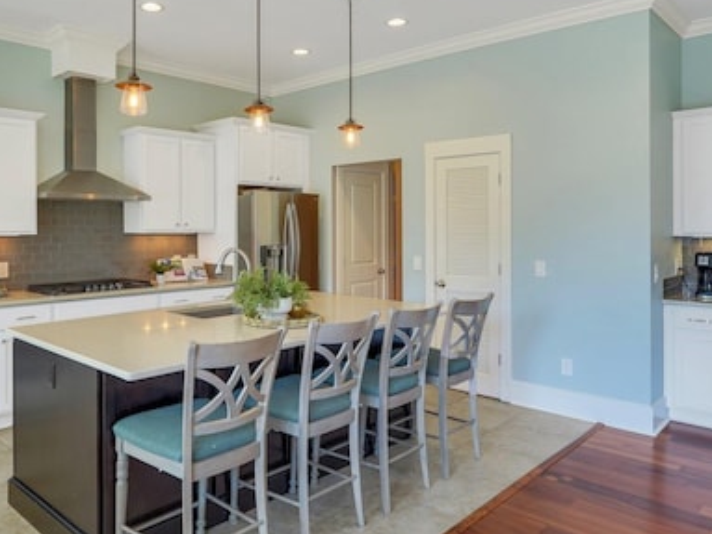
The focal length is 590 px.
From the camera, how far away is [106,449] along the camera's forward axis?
2385 millimetres

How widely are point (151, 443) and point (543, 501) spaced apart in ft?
7.07

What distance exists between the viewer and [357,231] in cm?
628

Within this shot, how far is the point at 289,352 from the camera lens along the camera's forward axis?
3.26 m

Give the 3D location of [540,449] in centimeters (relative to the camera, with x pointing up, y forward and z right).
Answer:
(-115, 404, 116)

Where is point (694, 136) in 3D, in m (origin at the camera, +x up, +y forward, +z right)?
(0.99, 4.63, 2.50)

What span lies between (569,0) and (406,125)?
66.4 inches

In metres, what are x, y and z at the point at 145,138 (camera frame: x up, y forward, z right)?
(1.15, 5.00, -1.88)

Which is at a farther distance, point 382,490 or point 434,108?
point 434,108

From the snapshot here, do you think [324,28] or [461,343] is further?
[324,28]

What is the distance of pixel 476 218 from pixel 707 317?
1722 millimetres

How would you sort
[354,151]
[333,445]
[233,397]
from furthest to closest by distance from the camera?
[354,151]
[333,445]
[233,397]

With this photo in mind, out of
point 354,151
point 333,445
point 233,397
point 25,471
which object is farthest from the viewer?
point 354,151

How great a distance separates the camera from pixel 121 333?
2.79 m

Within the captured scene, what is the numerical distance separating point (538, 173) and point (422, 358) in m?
2.10

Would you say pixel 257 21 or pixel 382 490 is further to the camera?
pixel 257 21

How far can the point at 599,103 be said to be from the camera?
4389mm

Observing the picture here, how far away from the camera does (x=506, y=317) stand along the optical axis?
16.2ft

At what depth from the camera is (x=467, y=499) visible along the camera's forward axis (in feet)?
10.8

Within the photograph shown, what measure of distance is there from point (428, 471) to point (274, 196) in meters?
2.96

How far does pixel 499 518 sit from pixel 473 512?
0.12 metres

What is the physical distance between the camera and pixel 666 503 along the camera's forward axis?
11.1 ft

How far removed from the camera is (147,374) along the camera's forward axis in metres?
2.14
